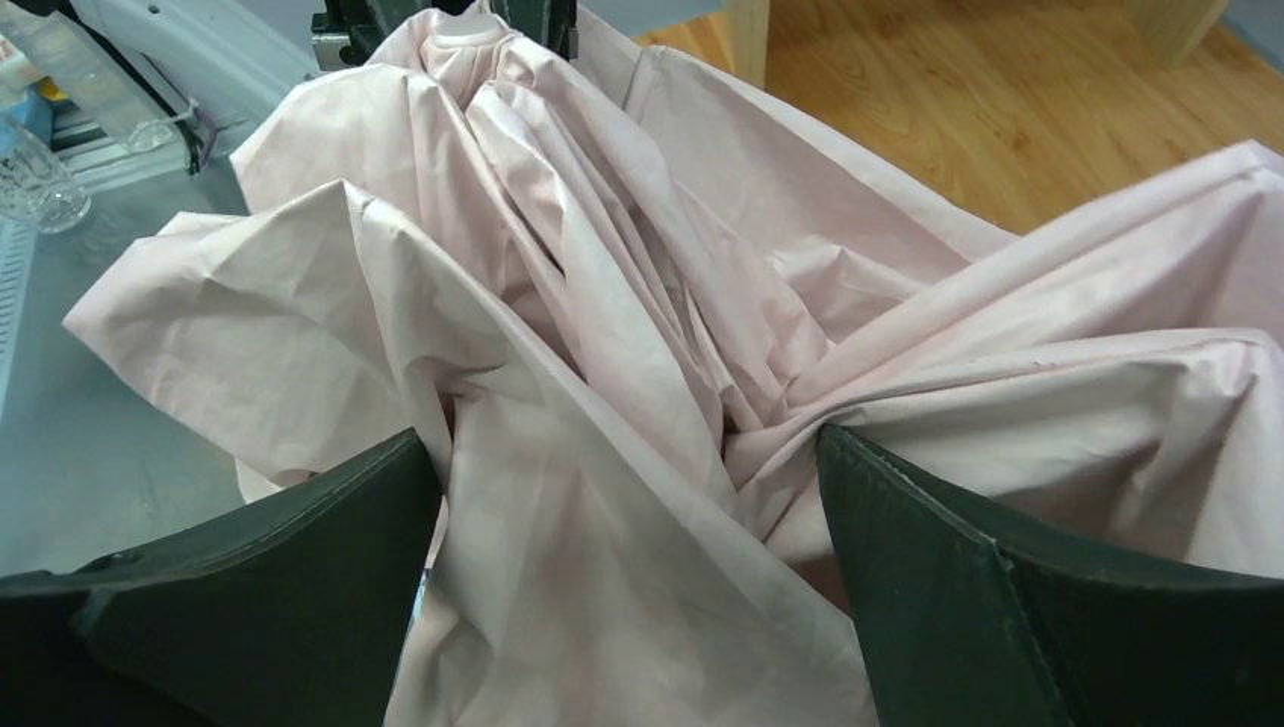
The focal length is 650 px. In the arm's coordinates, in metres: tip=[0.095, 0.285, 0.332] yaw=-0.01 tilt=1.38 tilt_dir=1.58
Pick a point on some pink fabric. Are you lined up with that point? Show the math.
Pink fabric: at (586, 271)
Going straight down, the gripper lands at: (609, 438)
Gap right in the image ≈ 0.002 m
Gap up in the image ≈ 0.013 m
Image right, in the arm's axes = (cos(yaw), sin(yaw)) = (cos(-0.01), sin(-0.01)) = (1.000, -0.010)
Image up, in the arm's axes = (-sin(yaw), cos(yaw)) = (0.010, 1.000)
Move = gap right × image right + gap up × image up = 0.002 × (1.000, -0.010) + 0.013 × (0.010, 1.000) = (0.002, 0.013) m
Goal = tip + move = (0.095, 0.285) + (0.002, 0.013) = (0.097, 0.298) m
Distance to move = √(0.002² + 0.013²) = 0.013 m
Lined up (within 0.02 m)? 0.013 < 0.02, so yes
